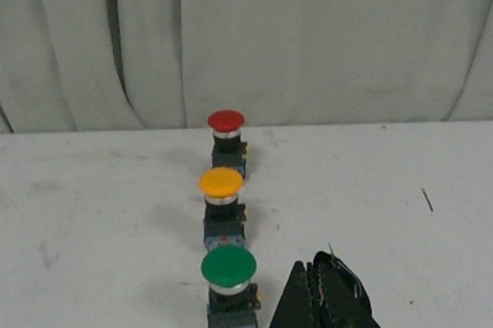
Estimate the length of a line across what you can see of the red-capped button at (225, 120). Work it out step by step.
Physical size ≈ 3.7 cm
Opposite edges: (207, 120), (243, 120)
Size in the image = 243 - 207 = 36 px
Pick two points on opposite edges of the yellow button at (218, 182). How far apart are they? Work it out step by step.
Physical size ≈ 3.7 cm
Opposite edges: (199, 182), (242, 182)
Size in the image = 242 - 199 = 43 px
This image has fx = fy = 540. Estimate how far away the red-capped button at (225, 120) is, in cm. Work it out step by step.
Distance = focal length * physical size / size in the image = 540 * 3.7 / 36 = 55.5 cm
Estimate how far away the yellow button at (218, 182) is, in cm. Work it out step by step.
Distance = focal length * physical size / size in the image = 540 * 3.7 / 43 = 46.5 cm
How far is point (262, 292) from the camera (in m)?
0.451
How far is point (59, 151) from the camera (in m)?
0.657
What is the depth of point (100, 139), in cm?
68.0
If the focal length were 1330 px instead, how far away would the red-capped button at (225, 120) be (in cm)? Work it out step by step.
Distance = focal length * physical size / size in the image = 1330 * 3.7 / 36 = 136.7 cm
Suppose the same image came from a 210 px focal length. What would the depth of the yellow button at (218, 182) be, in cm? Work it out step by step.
Distance = focal length * physical size / size in the image = 210 * 3.7 / 43 = 18.1 cm
